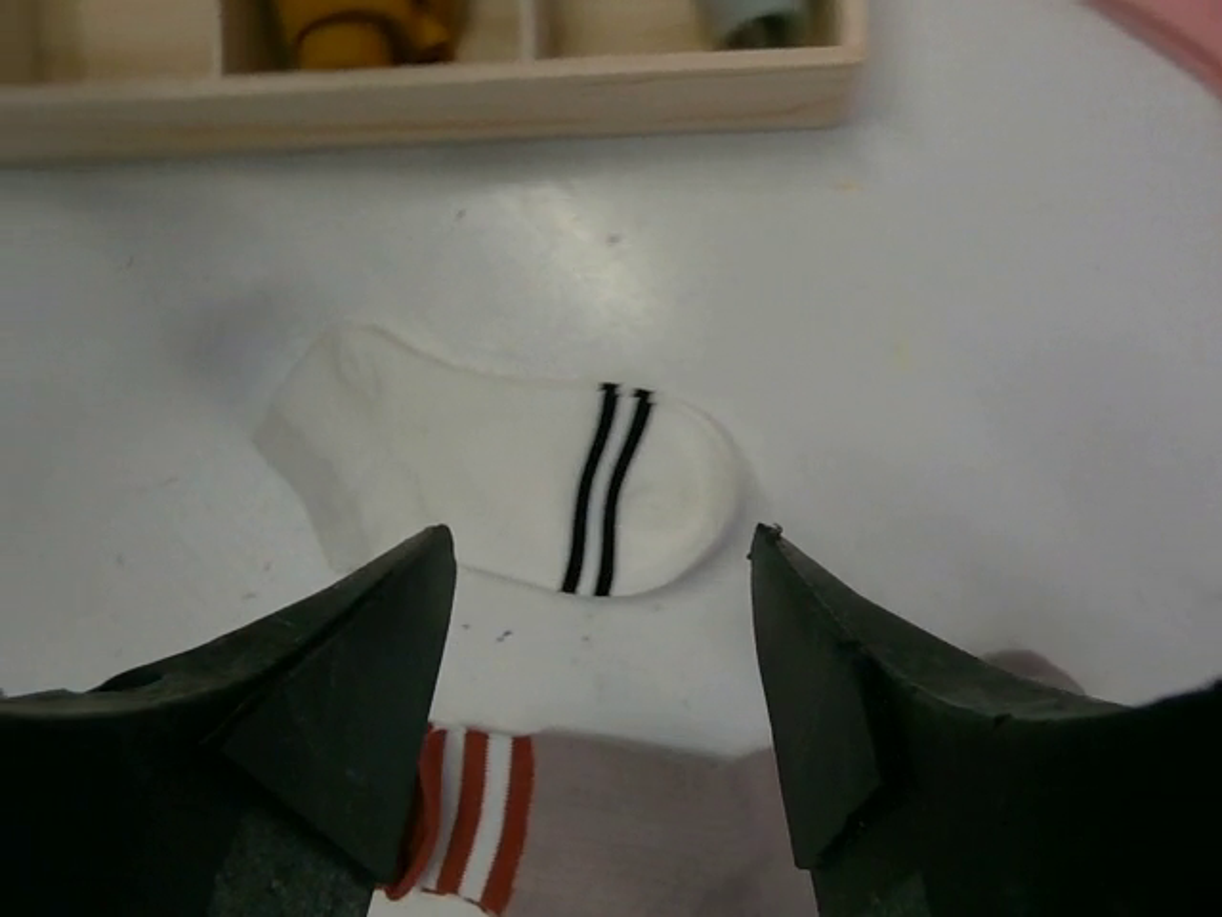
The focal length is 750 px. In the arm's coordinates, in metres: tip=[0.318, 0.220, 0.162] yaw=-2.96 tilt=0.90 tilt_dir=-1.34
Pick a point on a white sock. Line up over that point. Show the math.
White sock: at (579, 488)
Where the gripper would land: (642, 511)
Gap right in the picture ~ -0.025 m
Gap up in the picture ~ 0.009 m
Picture right, in the arm's axes = (cos(yaw), sin(yaw)) = (cos(-2.96), sin(-2.96)) = (-0.984, -0.181)
Picture up, in the arm's axes = (-sin(yaw), cos(yaw)) = (0.181, -0.984)
Move = gap right * picture right + gap up * picture up = -0.025 * (-0.984, -0.181) + 0.009 * (0.181, -0.984) = (0.026, -0.004) m
Goal = tip + move = (0.318, 0.220) + (0.026, -0.004) = (0.344, 0.216) m
Length of the move = sqrt(0.026**2 + (-0.004)**2) = 0.026 m
Lined up to begin with (within 0.02 m)? 0.026 >= 0.02, so no
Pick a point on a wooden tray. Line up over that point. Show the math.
Wooden tray: at (548, 81)
Where the gripper would land: (642, 511)
Gap right in the picture ~ -0.029 m
Gap up in the picture ~ 0.148 m
Picture right, in the arm's axes = (cos(yaw), sin(yaw)) = (cos(-2.96), sin(-2.96)) = (-0.984, -0.181)
Picture up, in the arm's axes = (-sin(yaw), cos(yaw)) = (0.181, -0.984)
Move = gap right * picture right + gap up * picture up = -0.029 * (-0.984, -0.181) + 0.148 * (0.181, -0.984) = (0.055, -0.140) m
Goal = tip + move = (0.318, 0.220) + (0.055, -0.140) = (0.373, 0.080) m
Length of the move = sqrt(0.055**2 + (-0.140)**2) = 0.150 m
Lined up to begin with (within 0.02 m)? 0.150 >= 0.02, so no
